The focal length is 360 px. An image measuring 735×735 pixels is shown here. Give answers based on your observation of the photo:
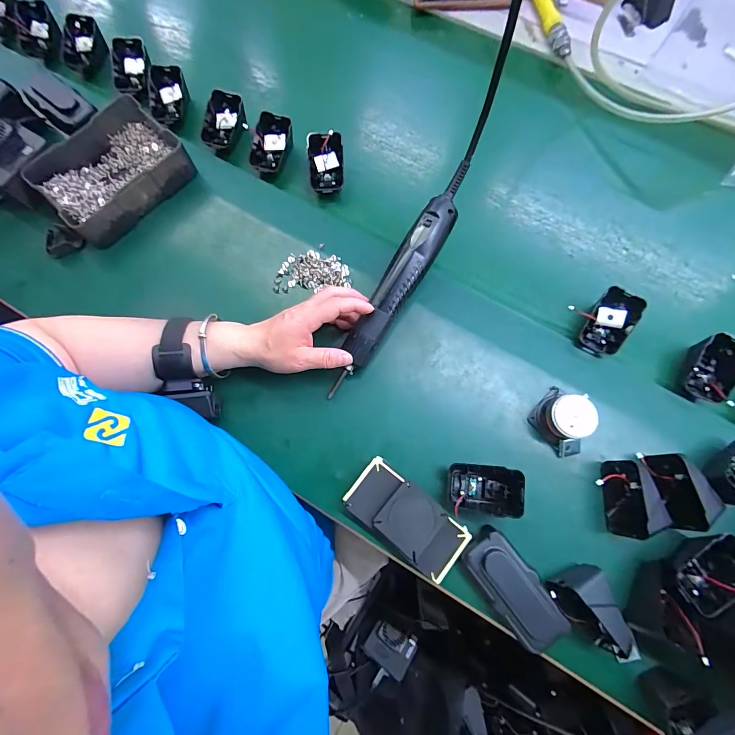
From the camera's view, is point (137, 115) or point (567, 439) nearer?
point (567, 439)

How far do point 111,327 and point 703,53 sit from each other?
88.2 centimetres

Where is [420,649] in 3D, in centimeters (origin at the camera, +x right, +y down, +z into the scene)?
(8.6, 45.4, 57.5)

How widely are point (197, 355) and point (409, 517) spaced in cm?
26.1

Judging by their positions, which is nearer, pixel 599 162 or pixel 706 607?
pixel 706 607

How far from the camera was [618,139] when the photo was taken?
52.3 centimetres

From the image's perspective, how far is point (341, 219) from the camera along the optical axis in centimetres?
46.8

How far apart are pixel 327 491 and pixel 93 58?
0.675 metres

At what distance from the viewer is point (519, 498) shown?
0.334m

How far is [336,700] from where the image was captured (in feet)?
1.778

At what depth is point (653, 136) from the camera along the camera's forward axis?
0.513 m

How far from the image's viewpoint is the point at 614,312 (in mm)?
406

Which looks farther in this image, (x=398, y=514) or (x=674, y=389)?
(x=674, y=389)

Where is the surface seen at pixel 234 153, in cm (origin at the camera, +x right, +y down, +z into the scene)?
(-17.6, -28.3, 48.6)

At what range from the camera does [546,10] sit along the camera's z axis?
0.549 meters

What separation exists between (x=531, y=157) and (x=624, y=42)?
22.5 cm

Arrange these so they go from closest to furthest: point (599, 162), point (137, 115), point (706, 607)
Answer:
point (706, 607), point (137, 115), point (599, 162)

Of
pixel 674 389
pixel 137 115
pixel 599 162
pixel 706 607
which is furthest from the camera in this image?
pixel 599 162

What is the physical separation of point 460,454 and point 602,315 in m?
0.222

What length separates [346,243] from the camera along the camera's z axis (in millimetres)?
458

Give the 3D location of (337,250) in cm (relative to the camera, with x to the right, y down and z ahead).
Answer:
(-3.8, -14.7, 46.0)

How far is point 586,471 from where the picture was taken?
0.375 metres

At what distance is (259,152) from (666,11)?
648mm
